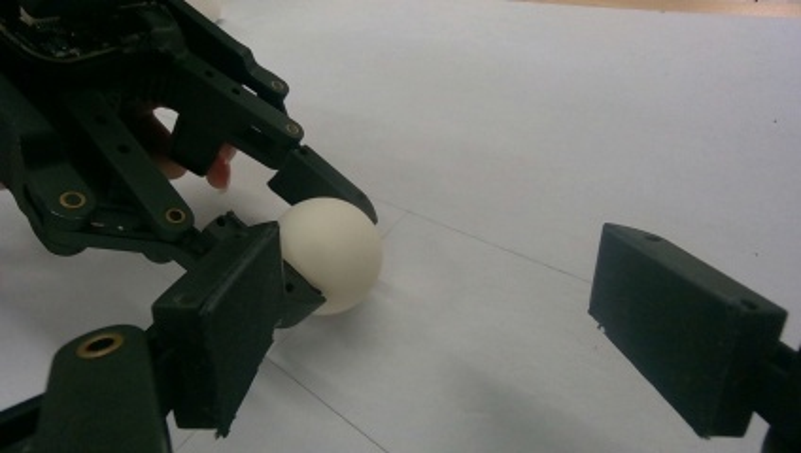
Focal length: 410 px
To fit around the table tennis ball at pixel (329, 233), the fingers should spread 0.030 metres.
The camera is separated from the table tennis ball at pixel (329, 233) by 0.132 metres.
